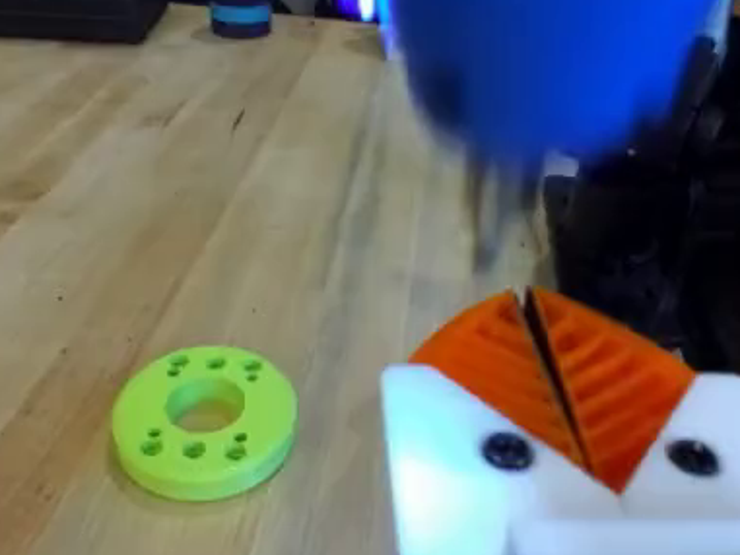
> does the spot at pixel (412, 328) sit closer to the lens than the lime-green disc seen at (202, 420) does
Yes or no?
no
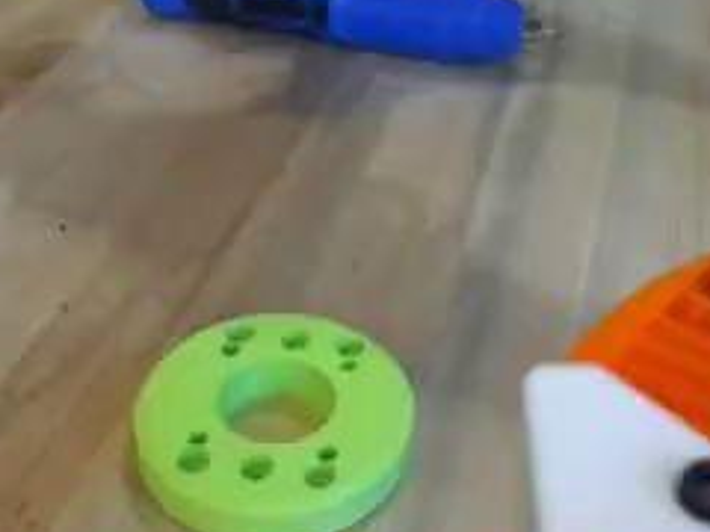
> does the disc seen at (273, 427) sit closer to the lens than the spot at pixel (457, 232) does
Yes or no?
yes
